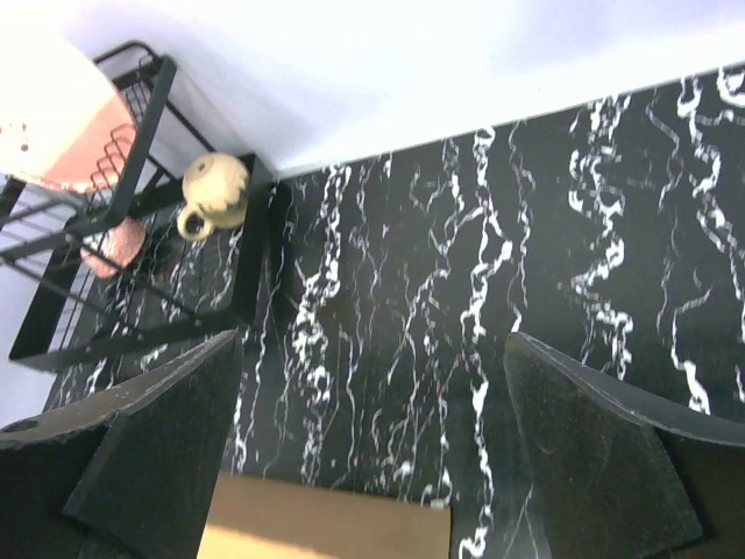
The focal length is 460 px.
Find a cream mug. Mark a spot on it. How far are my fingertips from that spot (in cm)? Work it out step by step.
Where the fingertips would meet: pixel (371, 344), depth ≈ 14.9 cm
Cream mug: pixel (215, 181), depth ≈ 64.0 cm
Ahead = object depth - fingertip depth = 64.0 - 14.9 = 49.1 cm
Right of the fingertips ≈ -22.5 cm
Down from the fingertips ≈ -16.5 cm
Total distance = √(ahead² + right² + down²) = √(49.1² + (-22.5)² + (-16.5)²) = 56.5 cm
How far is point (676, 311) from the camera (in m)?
0.398
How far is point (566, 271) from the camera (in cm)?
45.7
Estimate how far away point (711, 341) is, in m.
0.377
